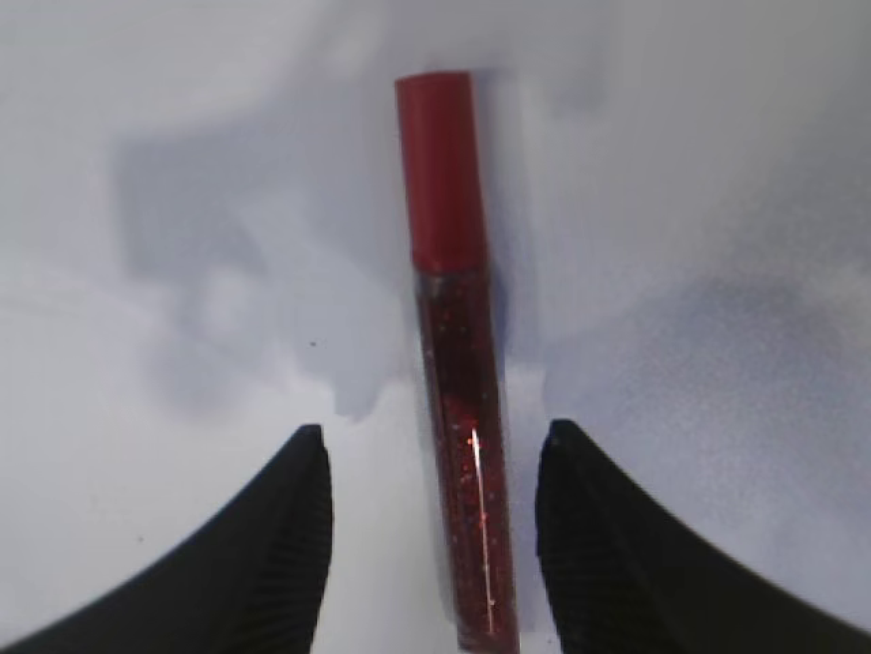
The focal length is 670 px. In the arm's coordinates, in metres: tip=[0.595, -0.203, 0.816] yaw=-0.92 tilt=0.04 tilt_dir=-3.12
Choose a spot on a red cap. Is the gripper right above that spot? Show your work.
Red cap: at (444, 177)
Going straight down, the gripper lands at: (432, 420)
Offset right in the picture ≈ 0.002 m
Offset up in the picture ≈ 0.047 m
Picture right, in the arm's axes = (cos(yaw), sin(yaw)) = (cos(-0.92), sin(-0.92)) = (0.606, -0.796)
Picture up, in the arm's axes = (-sin(yaw), cos(yaw)) = (0.796, 0.606)
Move = offset right * picture right + offset up * picture up = 0.002 * (0.606, -0.796) + 0.047 * (0.796, 0.606) = (0.039, 0.027) m
Goal = tip + move = (0.595, -0.203) + (0.039, 0.027) = (0.634, -0.176) m
Distance to move = sqrt(0.039^2 + 0.027^2) = 0.047 m
Lined up (within 0.02 m)? 0.047 >= 0.02, so no
